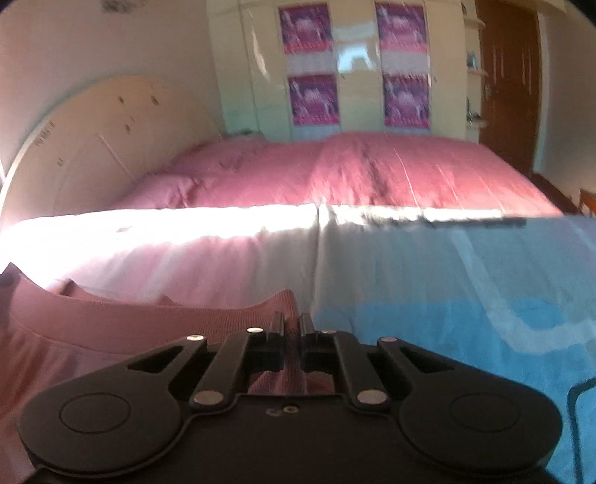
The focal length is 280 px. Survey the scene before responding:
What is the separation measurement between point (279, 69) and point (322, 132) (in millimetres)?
639

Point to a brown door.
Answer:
[510,75]

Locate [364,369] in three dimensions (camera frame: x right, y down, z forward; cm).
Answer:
(1.9, 3.1, 7.2)

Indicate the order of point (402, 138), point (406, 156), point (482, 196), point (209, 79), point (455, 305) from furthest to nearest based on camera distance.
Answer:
point (209, 79)
point (402, 138)
point (406, 156)
point (482, 196)
point (455, 305)

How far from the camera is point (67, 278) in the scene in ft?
0.971

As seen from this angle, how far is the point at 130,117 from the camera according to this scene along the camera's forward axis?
1093 mm

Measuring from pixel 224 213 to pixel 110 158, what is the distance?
1.076 m

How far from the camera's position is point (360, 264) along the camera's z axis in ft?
0.828

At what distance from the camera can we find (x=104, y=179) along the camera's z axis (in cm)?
100.3

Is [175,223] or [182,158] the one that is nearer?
[175,223]

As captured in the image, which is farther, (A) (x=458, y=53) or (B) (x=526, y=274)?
(A) (x=458, y=53)

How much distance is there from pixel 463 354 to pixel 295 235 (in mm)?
205

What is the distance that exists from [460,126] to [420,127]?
0.384m

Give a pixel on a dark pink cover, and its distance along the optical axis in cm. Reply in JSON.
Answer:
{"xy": [354, 168], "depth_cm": 103.4}

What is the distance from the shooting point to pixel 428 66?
1626mm

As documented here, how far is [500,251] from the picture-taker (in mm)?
236

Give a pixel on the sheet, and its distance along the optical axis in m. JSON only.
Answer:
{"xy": [447, 283], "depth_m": 0.218}

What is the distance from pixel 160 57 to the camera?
4.061 ft

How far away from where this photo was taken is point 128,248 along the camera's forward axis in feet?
1.090

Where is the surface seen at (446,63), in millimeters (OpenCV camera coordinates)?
(1215, -1548, 1573)
